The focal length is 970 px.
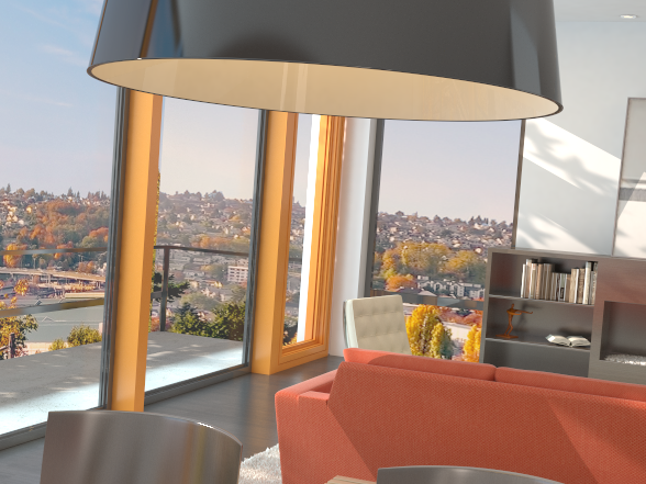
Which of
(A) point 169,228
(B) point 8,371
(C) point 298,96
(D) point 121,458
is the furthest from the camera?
(A) point 169,228

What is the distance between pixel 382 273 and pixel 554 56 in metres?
8.10

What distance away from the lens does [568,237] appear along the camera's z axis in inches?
331

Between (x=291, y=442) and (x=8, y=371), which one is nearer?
(x=291, y=442)

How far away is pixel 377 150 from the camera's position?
9.13 m

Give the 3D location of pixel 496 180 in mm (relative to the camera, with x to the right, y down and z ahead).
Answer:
(1560, -554, 8727)

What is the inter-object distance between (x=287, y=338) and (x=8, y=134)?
12.5ft

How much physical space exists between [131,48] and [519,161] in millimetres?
7881

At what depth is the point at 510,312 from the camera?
26.5ft

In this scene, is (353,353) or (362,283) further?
(362,283)

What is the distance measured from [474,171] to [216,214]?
2.66 m

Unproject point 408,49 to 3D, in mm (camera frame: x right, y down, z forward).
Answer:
(81, -182, 924)

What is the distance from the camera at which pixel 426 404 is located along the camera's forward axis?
3.90 m

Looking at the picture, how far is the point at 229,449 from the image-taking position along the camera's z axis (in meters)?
2.04

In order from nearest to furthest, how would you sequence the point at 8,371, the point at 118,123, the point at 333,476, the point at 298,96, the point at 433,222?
the point at 298,96 → the point at 333,476 → the point at 8,371 → the point at 118,123 → the point at 433,222

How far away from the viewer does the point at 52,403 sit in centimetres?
569

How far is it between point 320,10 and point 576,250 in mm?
7795

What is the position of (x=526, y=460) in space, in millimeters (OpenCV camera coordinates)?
(799, 857, 3778)

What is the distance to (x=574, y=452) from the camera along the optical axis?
12.1 feet

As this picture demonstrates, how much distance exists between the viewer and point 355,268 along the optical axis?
9039 mm

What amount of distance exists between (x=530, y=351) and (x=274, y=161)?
277cm

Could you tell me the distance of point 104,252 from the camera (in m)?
6.05
